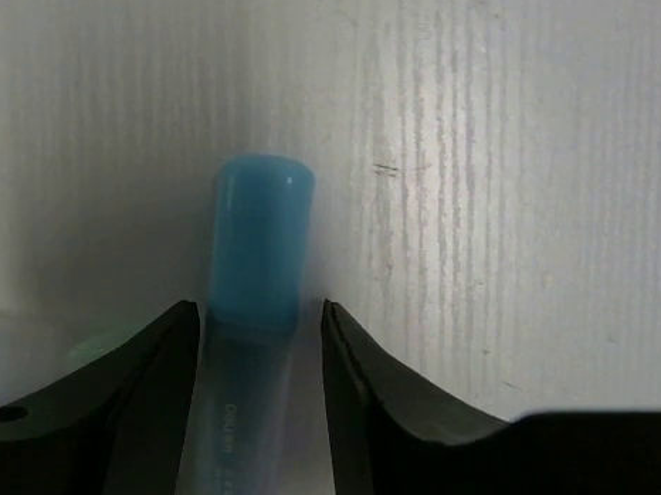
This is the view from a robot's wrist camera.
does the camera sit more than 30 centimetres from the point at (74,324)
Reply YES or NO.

NO

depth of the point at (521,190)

approx. 15.3 centimetres

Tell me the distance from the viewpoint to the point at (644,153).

approx. 15.4 centimetres

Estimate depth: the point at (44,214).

approx. 14.7 centimetres

